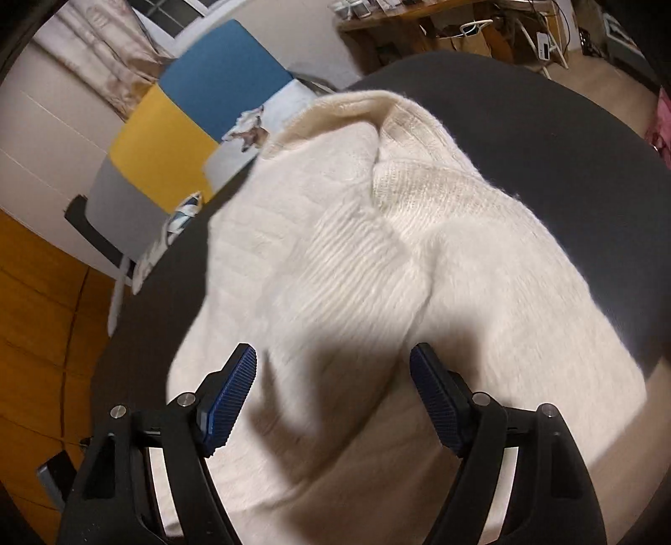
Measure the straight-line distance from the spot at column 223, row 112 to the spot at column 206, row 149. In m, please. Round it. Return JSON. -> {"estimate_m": 0.16}
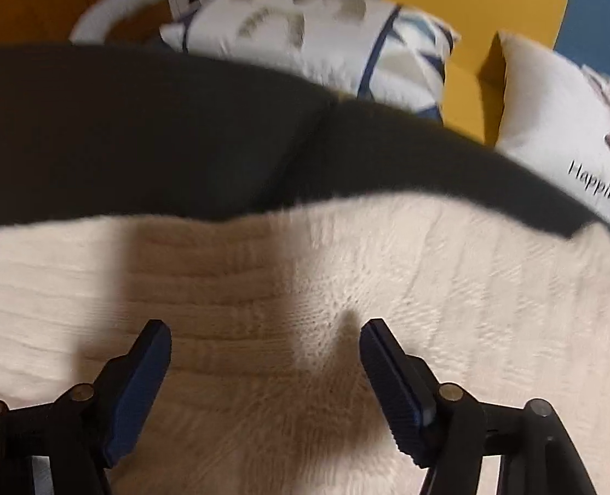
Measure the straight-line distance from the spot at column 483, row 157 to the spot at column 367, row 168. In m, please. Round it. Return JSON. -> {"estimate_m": 0.09}
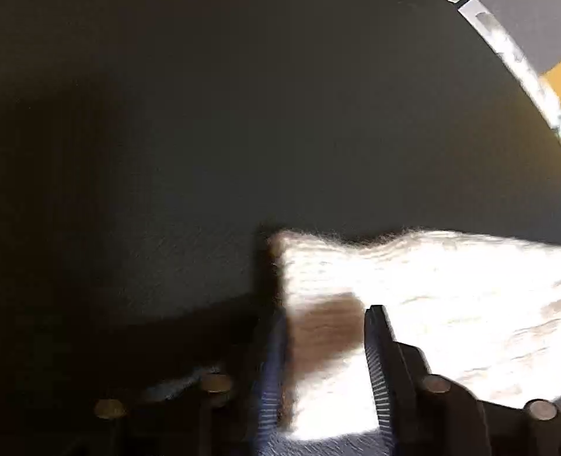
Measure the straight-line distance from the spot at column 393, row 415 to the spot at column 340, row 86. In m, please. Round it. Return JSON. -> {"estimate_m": 0.15}
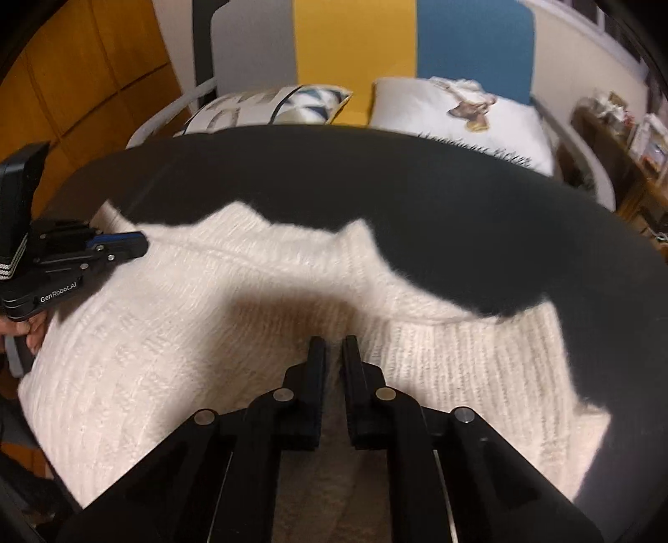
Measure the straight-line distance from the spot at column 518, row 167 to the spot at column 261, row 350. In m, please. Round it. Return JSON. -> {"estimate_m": 0.34}
